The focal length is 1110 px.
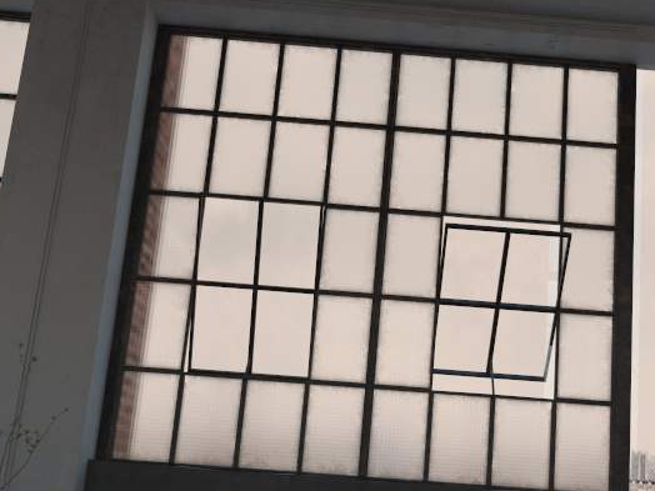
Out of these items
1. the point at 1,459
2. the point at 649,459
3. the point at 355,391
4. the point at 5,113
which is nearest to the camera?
the point at 1,459

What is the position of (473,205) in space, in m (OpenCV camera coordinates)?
(0.75, -0.21, 5.70)

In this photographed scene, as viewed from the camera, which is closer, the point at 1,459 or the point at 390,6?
the point at 1,459

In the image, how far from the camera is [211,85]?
589 cm

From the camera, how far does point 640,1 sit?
5.30m

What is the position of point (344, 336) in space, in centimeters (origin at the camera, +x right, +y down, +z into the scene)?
(9, 45, 557)

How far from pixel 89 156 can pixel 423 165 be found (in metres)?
1.67

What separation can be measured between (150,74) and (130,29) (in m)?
0.32

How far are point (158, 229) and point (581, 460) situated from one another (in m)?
2.41

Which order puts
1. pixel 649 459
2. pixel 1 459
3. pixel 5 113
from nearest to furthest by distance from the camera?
pixel 1 459, pixel 5 113, pixel 649 459

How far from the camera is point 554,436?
5409mm

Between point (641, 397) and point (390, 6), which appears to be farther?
point (641, 397)

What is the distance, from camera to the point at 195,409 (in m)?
5.52

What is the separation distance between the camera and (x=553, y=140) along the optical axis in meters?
5.75

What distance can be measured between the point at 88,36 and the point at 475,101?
201 centimetres

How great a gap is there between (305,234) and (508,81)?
137 cm

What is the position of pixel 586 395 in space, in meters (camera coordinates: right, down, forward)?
(1.29, 0.75, 5.46)

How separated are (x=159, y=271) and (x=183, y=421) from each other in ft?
2.48

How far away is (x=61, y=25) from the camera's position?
5645 millimetres

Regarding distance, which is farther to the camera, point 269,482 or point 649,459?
point 649,459

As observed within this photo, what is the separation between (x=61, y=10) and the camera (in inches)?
223

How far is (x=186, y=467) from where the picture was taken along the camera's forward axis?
5302 mm

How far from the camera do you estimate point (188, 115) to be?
5861 millimetres
